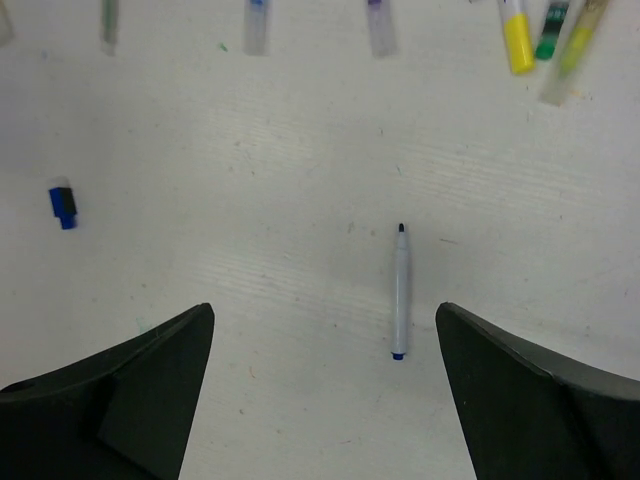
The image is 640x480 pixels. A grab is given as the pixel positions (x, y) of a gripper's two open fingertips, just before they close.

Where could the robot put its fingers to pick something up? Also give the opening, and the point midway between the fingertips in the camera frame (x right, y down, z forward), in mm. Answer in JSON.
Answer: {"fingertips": [[41, 215], [96, 200]], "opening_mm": 58, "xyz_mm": [-211, -31, 317]}

